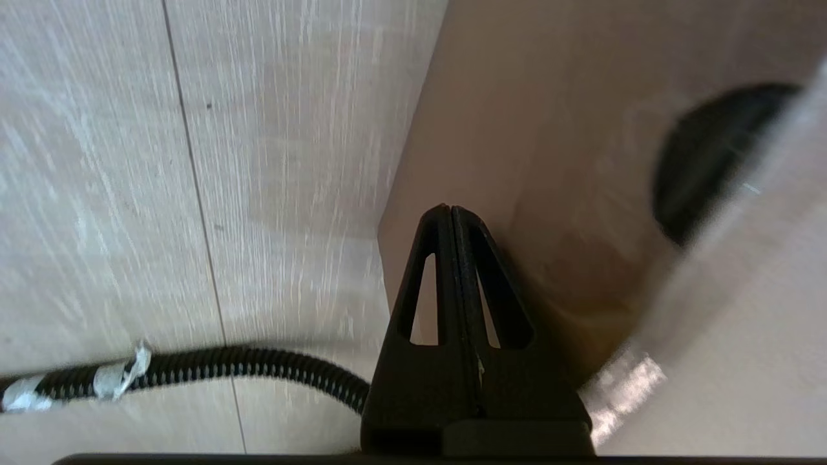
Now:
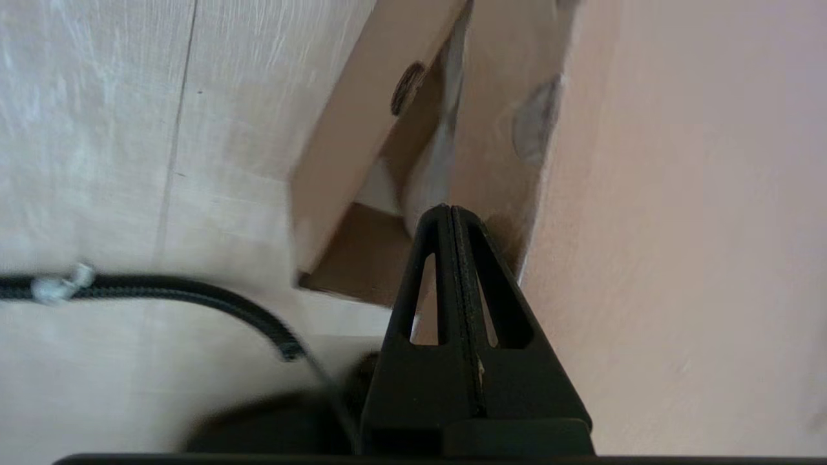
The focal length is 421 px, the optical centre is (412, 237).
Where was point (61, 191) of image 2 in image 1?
[79, 273]
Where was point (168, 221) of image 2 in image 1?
[221, 285]
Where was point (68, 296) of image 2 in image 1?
[128, 387]
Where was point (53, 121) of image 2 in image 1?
[29, 189]
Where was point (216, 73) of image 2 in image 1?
[223, 69]
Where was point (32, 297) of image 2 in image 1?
[94, 394]
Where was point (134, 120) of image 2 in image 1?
[130, 167]
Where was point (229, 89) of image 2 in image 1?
[251, 91]
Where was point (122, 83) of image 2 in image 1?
[94, 117]
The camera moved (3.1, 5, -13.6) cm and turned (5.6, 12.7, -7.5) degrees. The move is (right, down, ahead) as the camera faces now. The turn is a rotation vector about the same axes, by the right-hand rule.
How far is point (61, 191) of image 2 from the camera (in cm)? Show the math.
In image 1: (79, 273)
Lens distortion: small
With the camera's turn undone = (79, 273) rotated by (-5.6, -12.7, 7.5) degrees = (-119, 267)
Shift in x = -119 − 61 = -180 px
Pixels from centre = -119 − 412 = -531 px
Depth = (focal length × move right − pixels from centre × move ahead) ÷ shift = (421 × 3.1 − (-531) × (-13.6)) ÷ (-180) = (1305.1 − 7221.6) ÷ (-180) = -5916.5 ÷ (-180) = 32.9 cm
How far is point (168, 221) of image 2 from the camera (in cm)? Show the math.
In image 1: (221, 285)
Lens distortion: small
With the camera's turn undone = (221, 285) rotated by (-5.6, -12.7, 7.5) degrees = (81, 301)
Shift in x = 81 − 168 = -87 px
Pixels from centre = 81 − 412 = -331 px
Depth = (focal length × move right − pixels from centre × move ahead) ÷ shift = (421 × 3.1 − (-331) × (-13.6)) ÷ (-87) = (1305.1 − 4501.6) ÷ (-87) = -3196.5 ÷ (-87) = 36.7 cm
